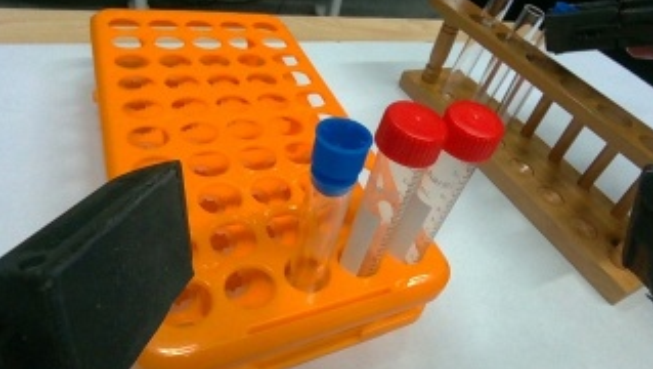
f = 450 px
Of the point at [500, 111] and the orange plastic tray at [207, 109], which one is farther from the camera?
The point at [500, 111]
